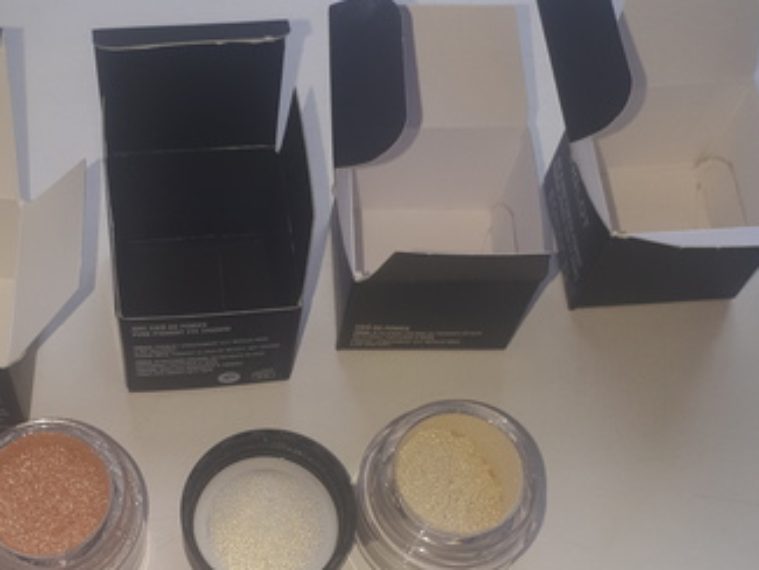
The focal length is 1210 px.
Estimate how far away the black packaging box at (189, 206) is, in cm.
25.1
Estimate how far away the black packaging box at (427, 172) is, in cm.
25.6
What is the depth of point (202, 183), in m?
0.23
